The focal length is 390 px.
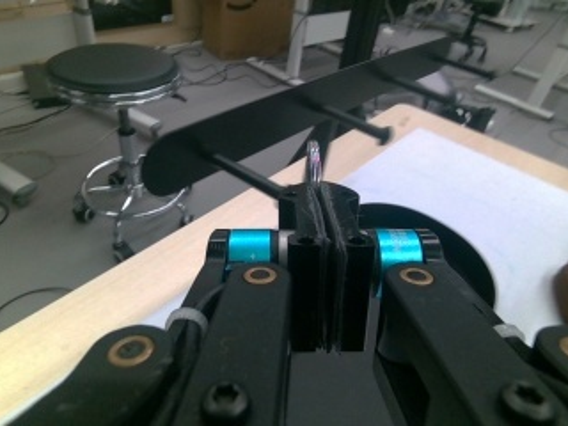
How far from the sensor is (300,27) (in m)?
2.009

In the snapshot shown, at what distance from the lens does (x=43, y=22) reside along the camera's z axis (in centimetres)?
138.1

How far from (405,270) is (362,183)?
39.0cm

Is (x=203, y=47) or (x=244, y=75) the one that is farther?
(x=203, y=47)

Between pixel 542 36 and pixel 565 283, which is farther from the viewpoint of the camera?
pixel 542 36

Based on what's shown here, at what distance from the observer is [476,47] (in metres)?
3.102

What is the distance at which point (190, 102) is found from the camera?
1924mm

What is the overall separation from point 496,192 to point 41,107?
1.890 metres

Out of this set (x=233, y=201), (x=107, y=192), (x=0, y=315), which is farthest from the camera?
(x=107, y=192)

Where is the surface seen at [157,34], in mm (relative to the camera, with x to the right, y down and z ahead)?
(-795, -1118, 2397)

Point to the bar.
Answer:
(295, 110)

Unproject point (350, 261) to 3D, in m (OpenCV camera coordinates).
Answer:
(0.014, 0.010, 0.082)

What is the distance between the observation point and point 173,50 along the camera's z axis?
241.8 cm

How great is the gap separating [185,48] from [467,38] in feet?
7.035

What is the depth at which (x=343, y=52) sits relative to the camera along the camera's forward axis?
51.27 inches

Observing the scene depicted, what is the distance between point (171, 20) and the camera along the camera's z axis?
241.7 centimetres

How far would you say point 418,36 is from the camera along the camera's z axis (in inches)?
129.14

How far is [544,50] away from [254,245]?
418.8 cm
